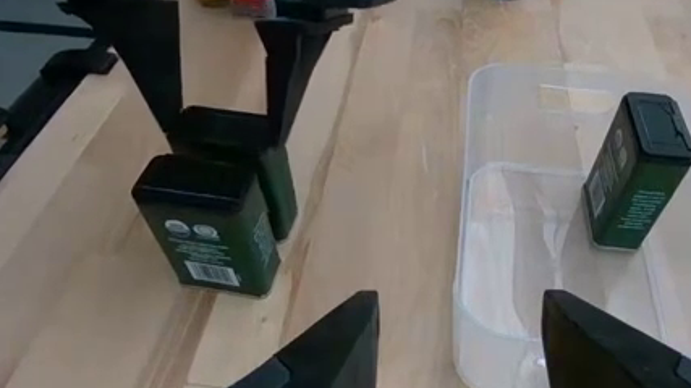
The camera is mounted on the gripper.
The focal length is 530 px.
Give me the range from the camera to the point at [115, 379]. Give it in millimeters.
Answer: 290 millimeters.
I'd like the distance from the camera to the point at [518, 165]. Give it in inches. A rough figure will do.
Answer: 15 inches.
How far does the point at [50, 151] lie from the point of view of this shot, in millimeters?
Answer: 421 millimeters.
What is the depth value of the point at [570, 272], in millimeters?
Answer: 313 millimeters.
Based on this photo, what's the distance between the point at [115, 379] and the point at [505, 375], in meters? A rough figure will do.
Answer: 0.21 meters.
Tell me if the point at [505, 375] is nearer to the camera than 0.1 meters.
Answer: No.
